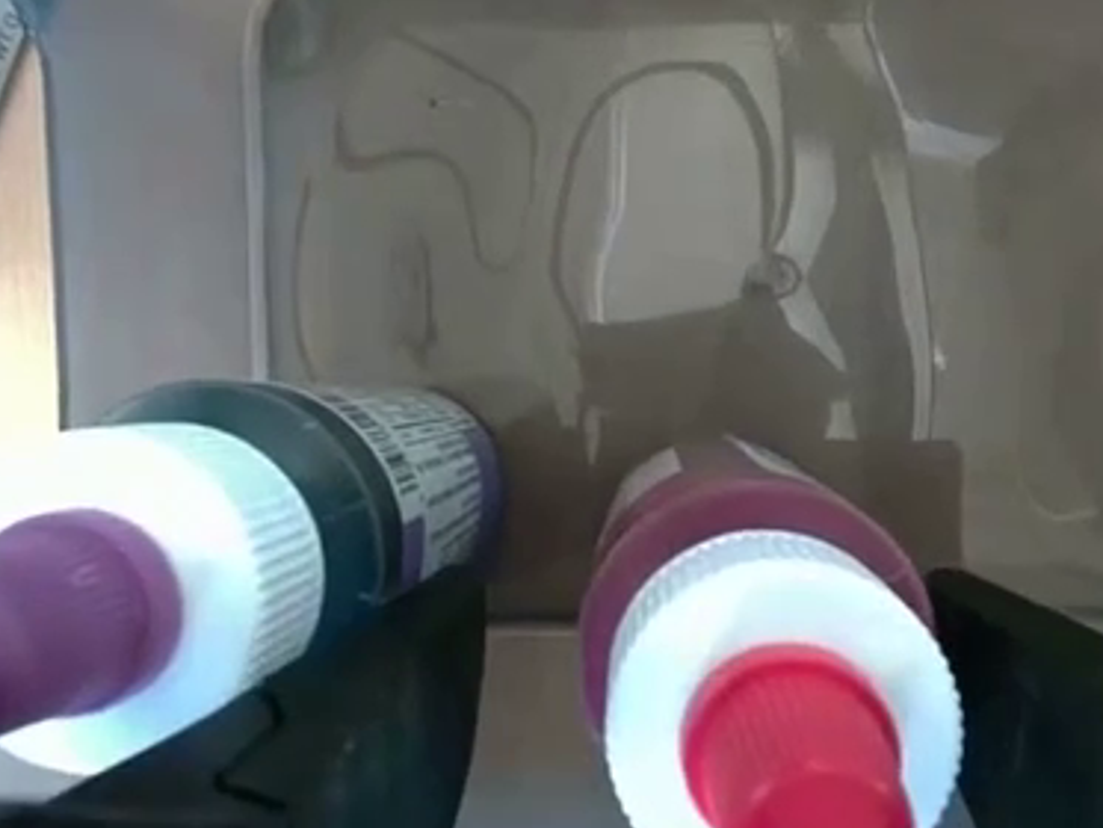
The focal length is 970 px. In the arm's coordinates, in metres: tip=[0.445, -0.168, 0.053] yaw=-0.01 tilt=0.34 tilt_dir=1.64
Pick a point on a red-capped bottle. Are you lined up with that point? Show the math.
Red-capped bottle: pixel (773, 696)
Going straight down, the gripper lands at: (718, 612)
Gap right in the picture ≈ 0.000 m
Gap up in the picture ≈ 0.003 m
Picture right, in the arm's axes = (cos(yaw), sin(yaw)) = (cos(-0.01), sin(-0.01)) = (1.000, -0.010)
Picture up, in the arm's axes = (-sin(yaw), cos(yaw)) = (0.010, 1.000)
Move = gap right · picture right + gap up · picture up = 0.000 · (1.000, -0.010) + 0.003 · (0.010, 1.000) = (0.000, 0.003) m
Goal = tip + move = (0.445, -0.168) + (0.000, 0.003) = (0.445, -0.165) m
Distance to move = √(0.000² + 0.003²) = 0.003 m
Lined up (within 0.02 m)? 0.003 < 0.02, so yes
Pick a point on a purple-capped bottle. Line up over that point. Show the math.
Purple-capped bottle: pixel (125, 607)
Going straight down, the gripper lands at: (718, 612)
Gap right in the picture ≈ -0.044 m
Gap up in the picture ≈ 0.009 m
Picture right, in the arm's axes = (cos(yaw), sin(yaw)) = (cos(-0.01), sin(-0.01)) = (1.000, -0.010)
Picture up, in the arm's axes = (-sin(yaw), cos(yaw)) = (0.010, 1.000)
Move = gap right · picture right + gap up · picture up = -0.044 · (1.000, -0.010) + 0.009 · (0.010, 1.000) = (-0.044, 0.009) m
Goal = tip + move = (0.445, -0.168) + (-0.044, 0.009) = (0.401, -0.159) m
Distance to move = √((-0.044)² + 0.009²) = 0.045 m
Lined up before the move (within 0.02 m)? 0.045 ≥ 0.02, so no
